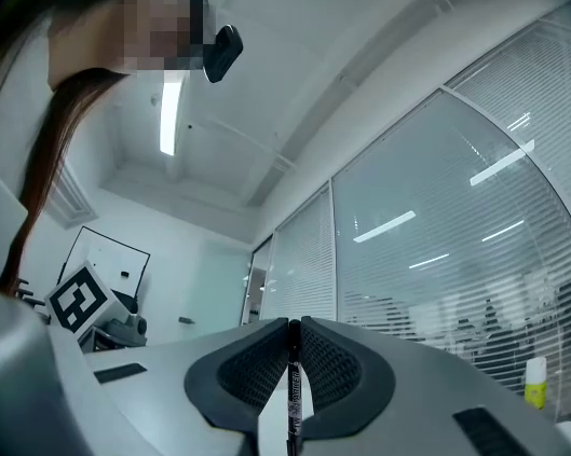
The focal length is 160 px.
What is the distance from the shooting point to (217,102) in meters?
1.79

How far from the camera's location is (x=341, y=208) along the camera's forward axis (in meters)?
1.11

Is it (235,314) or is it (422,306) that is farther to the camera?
(235,314)

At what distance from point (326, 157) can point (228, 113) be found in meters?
1.49

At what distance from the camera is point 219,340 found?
72mm

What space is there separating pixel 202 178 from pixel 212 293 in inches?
82.46

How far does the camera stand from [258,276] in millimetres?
2685

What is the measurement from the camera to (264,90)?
1648 mm

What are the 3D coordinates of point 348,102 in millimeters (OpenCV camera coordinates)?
(719, -1522, 1611)

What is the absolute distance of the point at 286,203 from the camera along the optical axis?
2.12 metres

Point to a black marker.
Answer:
(291, 397)

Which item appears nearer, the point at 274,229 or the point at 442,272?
the point at 442,272

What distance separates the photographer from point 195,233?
2.55 metres

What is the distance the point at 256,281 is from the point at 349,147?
2340 millimetres

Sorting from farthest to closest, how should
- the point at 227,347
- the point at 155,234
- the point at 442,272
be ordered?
the point at 155,234, the point at 442,272, the point at 227,347

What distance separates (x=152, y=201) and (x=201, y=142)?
1.31 meters

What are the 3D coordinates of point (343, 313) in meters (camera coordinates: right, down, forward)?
(0.305, 0.454, 0.766)

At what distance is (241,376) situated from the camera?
0.196 feet
